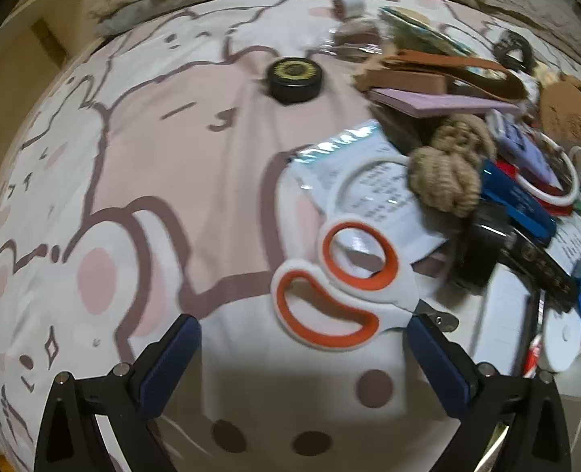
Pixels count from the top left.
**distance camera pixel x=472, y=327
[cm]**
10.3 centimetres.

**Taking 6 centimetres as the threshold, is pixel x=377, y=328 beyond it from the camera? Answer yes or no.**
Yes.

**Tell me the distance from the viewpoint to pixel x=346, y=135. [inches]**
6.1 inches.

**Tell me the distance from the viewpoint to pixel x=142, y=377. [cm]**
6.4 centimetres.

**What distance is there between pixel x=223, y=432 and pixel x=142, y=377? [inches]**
2.5 inches.

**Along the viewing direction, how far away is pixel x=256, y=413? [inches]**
3.9 inches.

